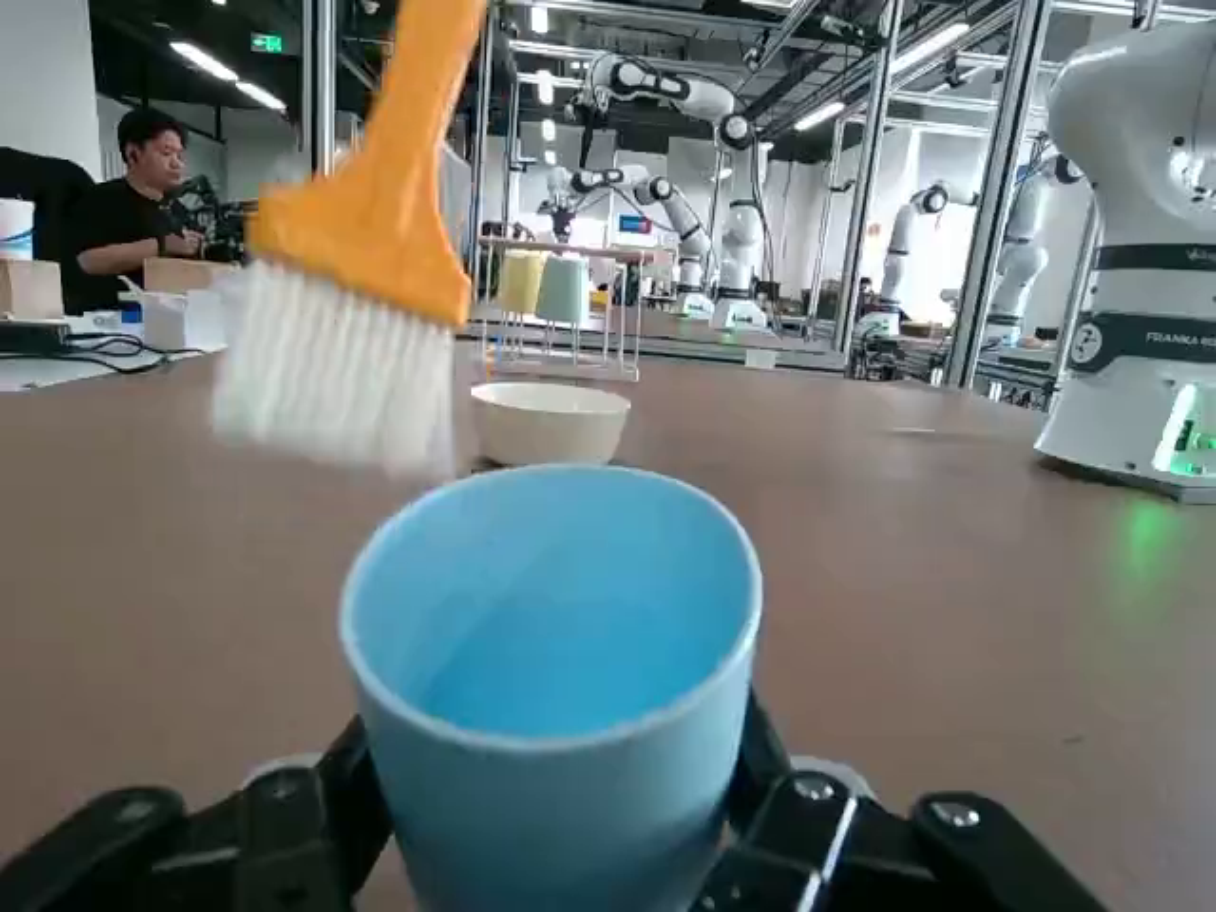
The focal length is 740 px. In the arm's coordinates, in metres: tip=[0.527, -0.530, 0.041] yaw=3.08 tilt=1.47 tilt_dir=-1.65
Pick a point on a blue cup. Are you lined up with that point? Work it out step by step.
Blue cup: at (555, 675)
Spot straight below the gripper: (572, 705)
Offset right in the picture: about -0.004 m
Offset up in the picture: about -0.004 m
Picture right, in the arm's axes = (cos(yaw), sin(yaw)) = (cos(3.08), sin(3.08)) = (-0.998, 0.062)
Picture up, in the arm's axes = (-sin(yaw), cos(yaw)) = (-0.062, -0.998)
Move = offset right * picture right + offset up * picture up = -0.004 * (-0.998, 0.062) + (-0.004) * (-0.062, -0.998) = (0.004, 0.004) m
Goal = tip + move = (0.527, -0.530) + (0.004, 0.004) = (0.531, -0.526) m
Distance to move = sqrt(0.004^2 + 0.004^2) = 0.006 m
Lined up (within 0.02 m)? 0.006 < 0.02, so yes
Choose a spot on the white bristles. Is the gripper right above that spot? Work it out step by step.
White bristles: at (335, 371)
Spot straight below the gripper: (572, 705)
Offset right in the picture: about -0.066 m
Offset up in the picture: about 0.042 m
Picture right, in the arm's axes = (cos(yaw), sin(yaw)) = (cos(3.08), sin(3.08)) = (-0.998, 0.062)
Picture up, in the arm's axes = (-sin(yaw), cos(yaw)) = (-0.062, -0.998)
Move = offset right * picture right + offset up * picture up = -0.066 * (-0.998, 0.062) + 0.042 * (-0.062, -0.998) = (0.063, -0.046) m
Goal = tip + move = (0.527, -0.530) + (0.063, -0.046) = (0.590, -0.576) m
Distance to move = sqrt(0.063^2 + (-0.046)^2) = 0.078 m
Lined up (within 0.02 m)? 0.078 >= 0.02, so no
